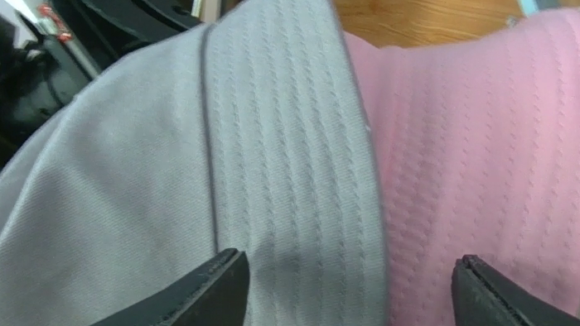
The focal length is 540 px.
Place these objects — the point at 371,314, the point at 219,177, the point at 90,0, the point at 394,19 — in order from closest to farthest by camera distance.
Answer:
1. the point at 371,314
2. the point at 219,177
3. the point at 90,0
4. the point at 394,19

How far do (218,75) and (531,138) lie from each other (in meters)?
0.095

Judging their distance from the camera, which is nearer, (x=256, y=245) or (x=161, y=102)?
(x=256, y=245)

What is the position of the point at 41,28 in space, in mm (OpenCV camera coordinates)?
(-127, -69, 295)

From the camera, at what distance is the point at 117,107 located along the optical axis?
18.0 centimetres

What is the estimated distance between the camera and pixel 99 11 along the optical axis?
28.9cm

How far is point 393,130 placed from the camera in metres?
0.155

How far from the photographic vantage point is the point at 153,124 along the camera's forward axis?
174 mm

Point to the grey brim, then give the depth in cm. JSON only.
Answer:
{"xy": [297, 190], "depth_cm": 14.7}

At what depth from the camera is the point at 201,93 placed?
0.170 meters

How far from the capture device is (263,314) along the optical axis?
0.147 meters

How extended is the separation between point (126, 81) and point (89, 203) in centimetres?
4.3

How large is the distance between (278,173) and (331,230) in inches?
0.89

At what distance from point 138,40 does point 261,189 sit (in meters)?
0.177

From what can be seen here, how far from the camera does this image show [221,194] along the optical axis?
15.8 centimetres

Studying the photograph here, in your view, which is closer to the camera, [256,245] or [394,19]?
[256,245]

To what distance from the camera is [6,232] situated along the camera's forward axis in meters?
0.166

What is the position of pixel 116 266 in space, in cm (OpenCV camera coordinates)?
(-5.2, 3.2, 16.5)
